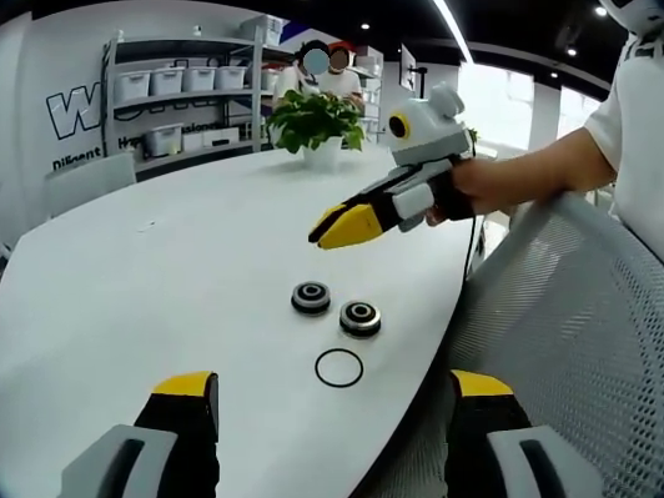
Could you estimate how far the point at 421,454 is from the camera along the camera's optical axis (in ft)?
0.479

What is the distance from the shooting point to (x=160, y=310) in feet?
0.878

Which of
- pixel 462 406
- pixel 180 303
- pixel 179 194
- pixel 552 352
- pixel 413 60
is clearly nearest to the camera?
pixel 462 406

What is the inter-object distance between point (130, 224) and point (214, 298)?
415mm

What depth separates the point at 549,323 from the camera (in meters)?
0.150

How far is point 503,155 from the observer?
430.7cm

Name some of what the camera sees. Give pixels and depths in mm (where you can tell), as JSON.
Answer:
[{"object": "potted plant", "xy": [313, 120], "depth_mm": 841}, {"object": "ring", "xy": [338, 367]}]

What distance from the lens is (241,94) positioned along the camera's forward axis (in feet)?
7.089

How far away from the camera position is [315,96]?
85.6cm

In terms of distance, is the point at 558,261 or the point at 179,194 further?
the point at 179,194

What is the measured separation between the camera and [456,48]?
3.596 meters

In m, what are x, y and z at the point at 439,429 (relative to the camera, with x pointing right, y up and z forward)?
(0.085, -0.145, 0.163)

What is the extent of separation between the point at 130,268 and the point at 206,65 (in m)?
2.949

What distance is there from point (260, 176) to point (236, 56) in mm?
2649

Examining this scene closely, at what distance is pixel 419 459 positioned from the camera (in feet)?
0.466

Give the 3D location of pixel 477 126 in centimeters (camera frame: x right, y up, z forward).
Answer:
(294.5, 253.9, 440.3)

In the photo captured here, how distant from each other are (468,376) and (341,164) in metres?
1.073

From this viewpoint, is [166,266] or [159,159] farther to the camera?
[159,159]
